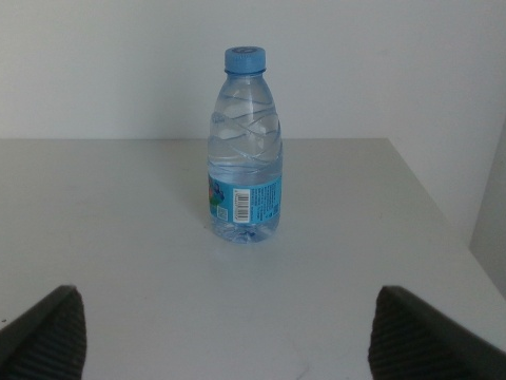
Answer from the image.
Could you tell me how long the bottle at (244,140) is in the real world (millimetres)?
That's around 160 mm.
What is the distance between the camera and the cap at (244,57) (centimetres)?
The cap at (244,57) sits about 34.8 cm away.
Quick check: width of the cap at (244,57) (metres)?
Approximately 0.030 m.
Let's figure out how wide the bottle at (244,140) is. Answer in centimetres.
Around 5.9 cm, I'd say.
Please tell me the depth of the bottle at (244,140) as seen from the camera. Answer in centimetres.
Approximately 36.6 cm.
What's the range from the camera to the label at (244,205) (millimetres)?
Close to 387 mm.
